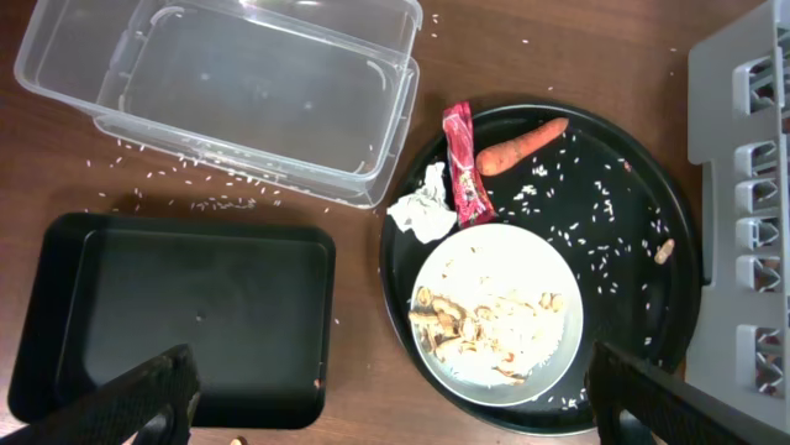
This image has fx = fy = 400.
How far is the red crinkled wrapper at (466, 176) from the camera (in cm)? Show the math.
Physical size ≈ 12.9 cm
Opposite edges: (449, 108), (479, 223)
Size in the image = √((479 - 449)² + (223 - 108)²) = 119 px
Distance = focal length · physical size / size in the image = 400 · 12.9 / 119 = 43.4 cm
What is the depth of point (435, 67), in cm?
47.9
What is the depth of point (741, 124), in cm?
43.6
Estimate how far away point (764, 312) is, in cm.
38.5
